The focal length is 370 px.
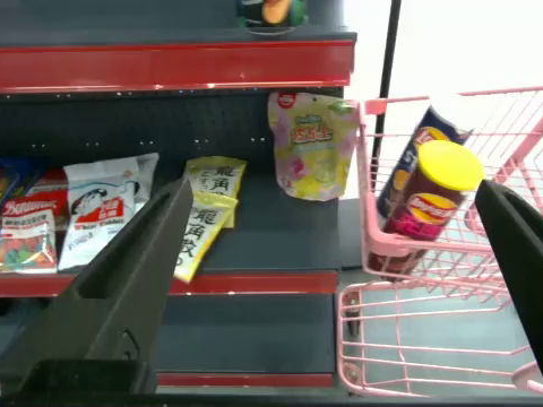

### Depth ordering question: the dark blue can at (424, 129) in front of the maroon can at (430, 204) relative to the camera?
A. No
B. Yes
A.

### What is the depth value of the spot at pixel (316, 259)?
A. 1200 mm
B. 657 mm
B.

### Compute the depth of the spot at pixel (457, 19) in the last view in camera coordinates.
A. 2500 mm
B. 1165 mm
A.

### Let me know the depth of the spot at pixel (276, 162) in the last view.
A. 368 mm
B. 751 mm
B.

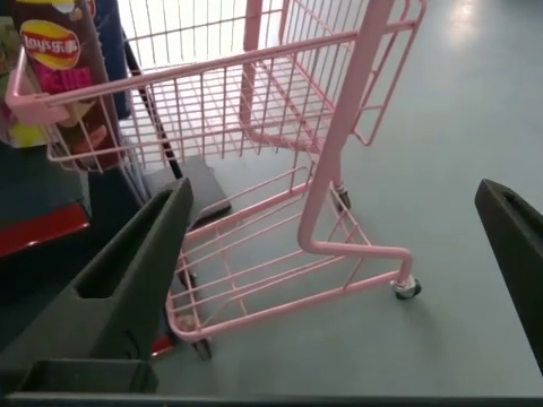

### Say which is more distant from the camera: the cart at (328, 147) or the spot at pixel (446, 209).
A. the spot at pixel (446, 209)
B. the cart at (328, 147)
A.

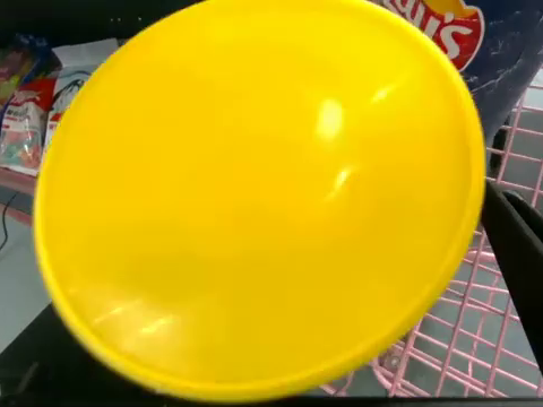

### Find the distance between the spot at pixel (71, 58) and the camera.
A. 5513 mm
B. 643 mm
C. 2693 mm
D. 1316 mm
B.

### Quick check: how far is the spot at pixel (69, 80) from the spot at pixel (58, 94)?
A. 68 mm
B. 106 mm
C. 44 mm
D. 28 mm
D.

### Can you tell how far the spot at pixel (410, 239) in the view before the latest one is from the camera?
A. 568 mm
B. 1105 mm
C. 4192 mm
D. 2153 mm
B.

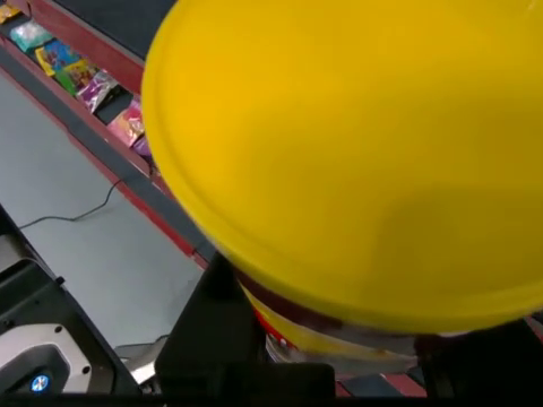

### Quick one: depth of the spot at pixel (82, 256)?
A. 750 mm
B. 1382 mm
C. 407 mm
B.

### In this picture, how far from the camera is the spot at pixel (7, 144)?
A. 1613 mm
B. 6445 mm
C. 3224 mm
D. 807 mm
A.

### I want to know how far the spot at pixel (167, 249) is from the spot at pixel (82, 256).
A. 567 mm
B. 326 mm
B.

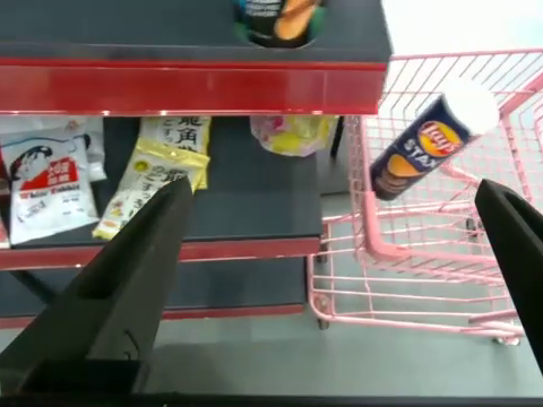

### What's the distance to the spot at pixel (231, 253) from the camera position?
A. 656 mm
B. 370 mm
A.

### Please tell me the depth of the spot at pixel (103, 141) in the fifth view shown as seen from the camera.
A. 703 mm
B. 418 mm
A.

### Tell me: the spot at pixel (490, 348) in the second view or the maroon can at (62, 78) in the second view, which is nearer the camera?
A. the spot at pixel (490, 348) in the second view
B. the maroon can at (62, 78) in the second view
B.

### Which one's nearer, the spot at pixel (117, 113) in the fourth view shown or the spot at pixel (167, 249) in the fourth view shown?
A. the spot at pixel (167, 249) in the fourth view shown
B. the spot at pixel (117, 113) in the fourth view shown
B.

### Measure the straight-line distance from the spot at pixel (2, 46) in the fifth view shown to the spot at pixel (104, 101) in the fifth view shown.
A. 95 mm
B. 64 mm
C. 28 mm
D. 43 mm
B.

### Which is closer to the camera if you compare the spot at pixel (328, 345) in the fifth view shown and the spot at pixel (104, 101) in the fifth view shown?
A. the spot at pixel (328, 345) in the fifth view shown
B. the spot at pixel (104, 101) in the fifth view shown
B.

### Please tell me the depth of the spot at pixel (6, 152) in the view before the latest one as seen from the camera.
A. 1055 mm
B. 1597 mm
B.

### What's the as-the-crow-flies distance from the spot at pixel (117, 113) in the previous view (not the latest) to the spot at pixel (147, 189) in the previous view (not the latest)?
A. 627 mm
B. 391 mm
B.

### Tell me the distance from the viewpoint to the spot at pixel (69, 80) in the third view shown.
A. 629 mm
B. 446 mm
A.

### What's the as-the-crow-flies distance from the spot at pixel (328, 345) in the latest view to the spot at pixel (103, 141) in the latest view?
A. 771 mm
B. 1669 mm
A.

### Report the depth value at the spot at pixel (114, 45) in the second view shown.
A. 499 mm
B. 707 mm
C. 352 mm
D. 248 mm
A.

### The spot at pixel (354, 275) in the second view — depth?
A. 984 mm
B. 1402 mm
A.

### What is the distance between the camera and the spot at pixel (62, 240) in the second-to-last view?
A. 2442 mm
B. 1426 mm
B.

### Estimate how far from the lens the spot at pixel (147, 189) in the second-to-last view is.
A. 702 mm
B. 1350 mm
B.

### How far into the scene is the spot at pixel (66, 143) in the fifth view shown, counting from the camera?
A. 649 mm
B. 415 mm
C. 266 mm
A.

